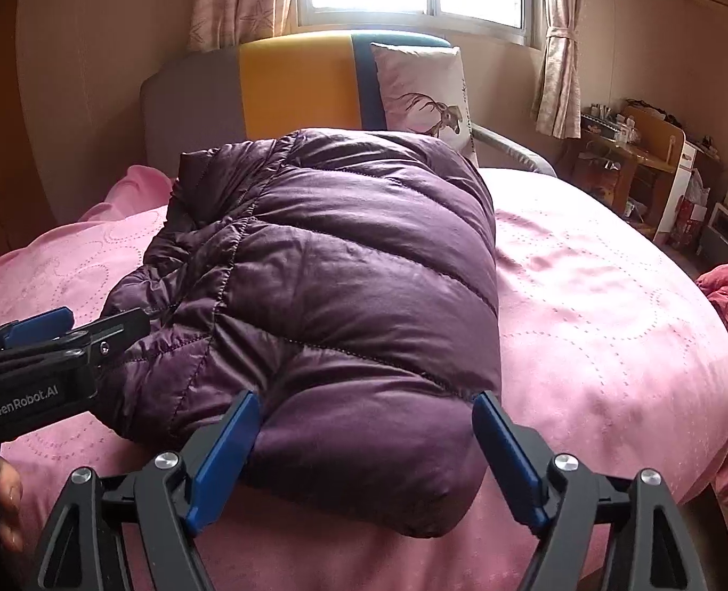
[request] Work out which of the spot at pixel column 415, row 166 and the spot at pixel column 563, row 156 is closer to the camera.
A: the spot at pixel column 563, row 156
B: the spot at pixel column 415, row 166
[reply] B: the spot at pixel column 415, row 166
[request] distance camera the spot at pixel column 265, row 100
A: 172.5 cm
B: 91.9 cm
[reply] B: 91.9 cm
[request] What's the distance from my viewpoint to the spot at pixel column 398, row 77?
A: 358.1 cm
B: 88.1 cm
C: 177.6 cm
D: 722.0 cm
[reply] B: 88.1 cm
[request] How far is the spot at pixel column 570, row 103 from where the picture was taken?
A: 113.3 cm
B: 65.2 cm
C: 197.1 cm
D: 342.7 cm
[reply] A: 113.3 cm
[request] Need the farther of the spot at pixel column 388, row 300 and the spot at pixel column 504, row 396 from the camera.
A: the spot at pixel column 388, row 300
B: the spot at pixel column 504, row 396
[reply] B: the spot at pixel column 504, row 396
[request] Give an estimate of the distance between the spot at pixel column 388, row 300 and the spot at pixel column 398, row 77.
A: 231.7 cm
B: 348.6 cm
C: 154.0 cm
D: 102.3 cm
[reply] D: 102.3 cm
